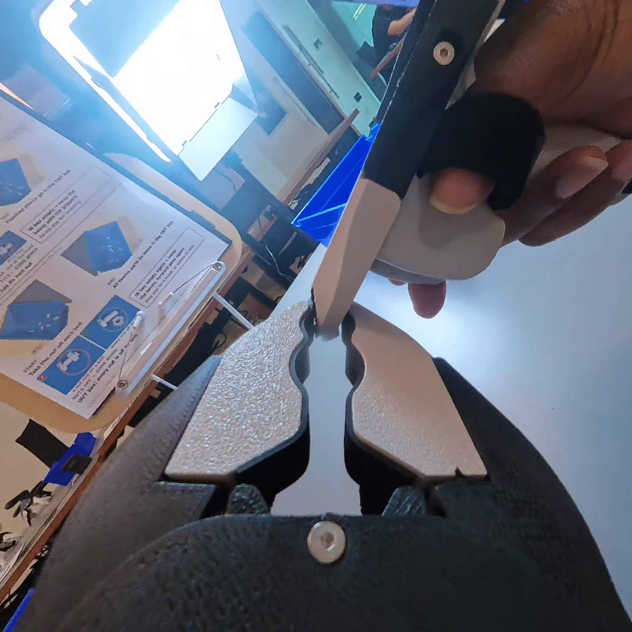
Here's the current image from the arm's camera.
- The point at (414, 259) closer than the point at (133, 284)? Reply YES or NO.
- YES
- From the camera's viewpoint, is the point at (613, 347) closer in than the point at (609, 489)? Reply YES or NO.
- NO
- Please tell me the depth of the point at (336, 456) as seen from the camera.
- 0.273 metres
